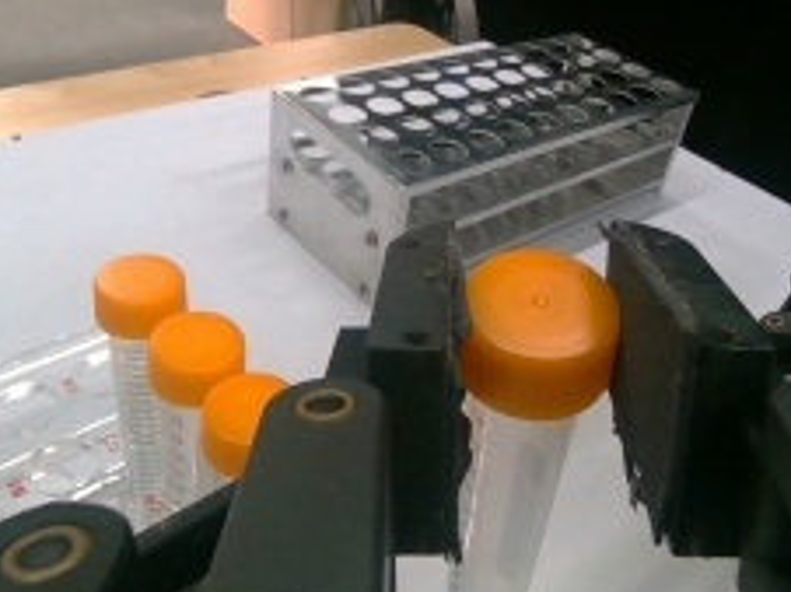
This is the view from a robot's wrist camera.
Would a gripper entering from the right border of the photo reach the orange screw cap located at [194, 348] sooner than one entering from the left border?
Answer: no
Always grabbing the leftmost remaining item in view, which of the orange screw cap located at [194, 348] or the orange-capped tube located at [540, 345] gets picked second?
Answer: the orange-capped tube
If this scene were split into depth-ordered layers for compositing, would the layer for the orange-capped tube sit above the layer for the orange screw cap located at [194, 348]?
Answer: yes
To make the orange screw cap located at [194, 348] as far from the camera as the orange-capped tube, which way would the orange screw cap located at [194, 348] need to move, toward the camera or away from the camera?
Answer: toward the camera
